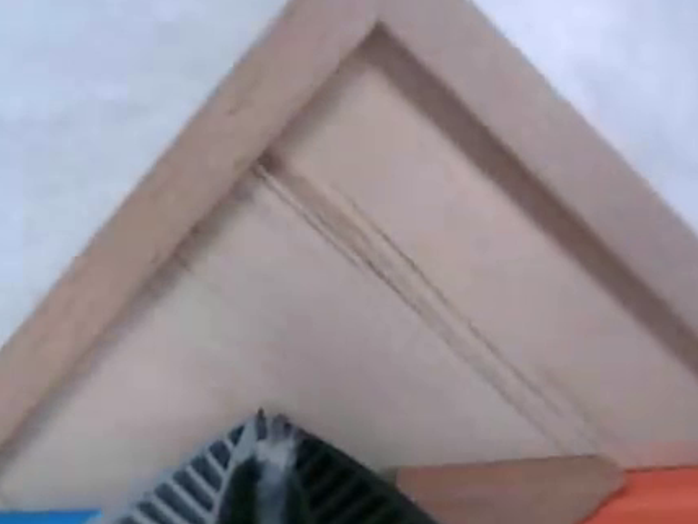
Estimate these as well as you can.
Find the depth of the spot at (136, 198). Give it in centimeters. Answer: 10.9 cm
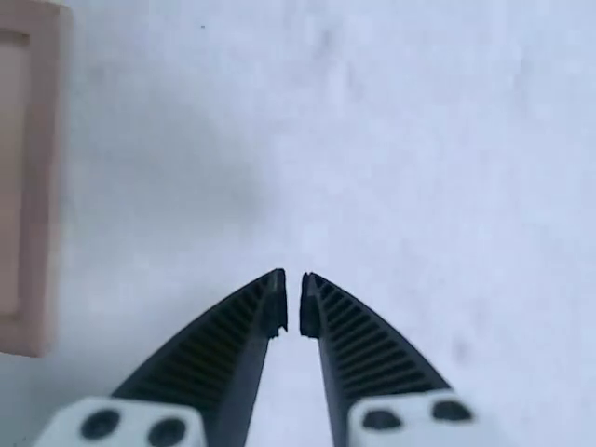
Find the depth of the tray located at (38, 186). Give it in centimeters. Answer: 14.7 cm
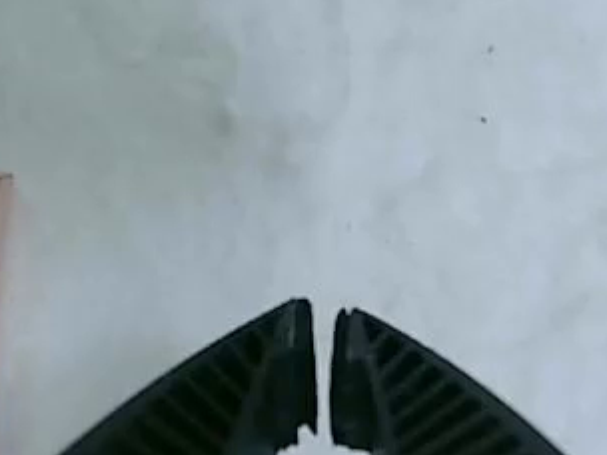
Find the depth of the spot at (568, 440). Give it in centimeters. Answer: 16.6 cm
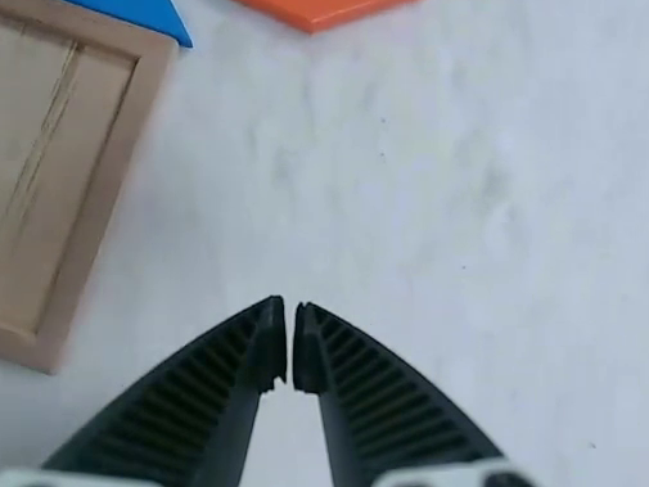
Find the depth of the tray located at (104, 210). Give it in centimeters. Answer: 19.8 cm
